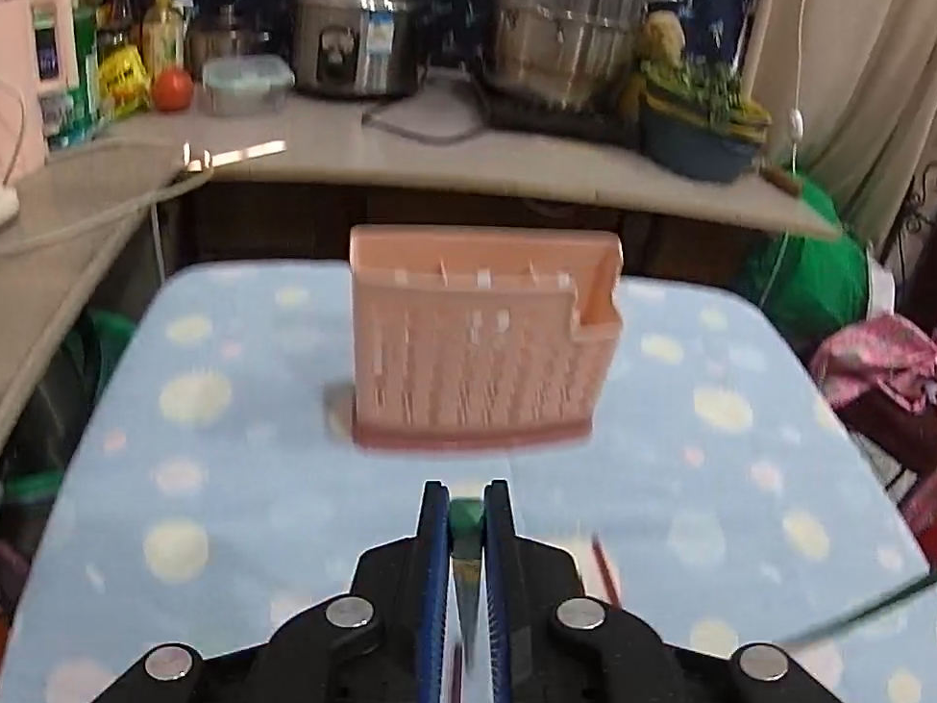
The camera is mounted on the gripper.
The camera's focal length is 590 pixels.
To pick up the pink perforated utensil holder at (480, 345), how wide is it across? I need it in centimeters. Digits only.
18.0
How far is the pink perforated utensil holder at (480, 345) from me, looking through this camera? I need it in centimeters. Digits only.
37.7
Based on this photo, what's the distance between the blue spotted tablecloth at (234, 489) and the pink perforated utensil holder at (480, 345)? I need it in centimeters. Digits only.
19.4
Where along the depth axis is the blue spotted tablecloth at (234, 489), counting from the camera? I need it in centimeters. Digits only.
37.5
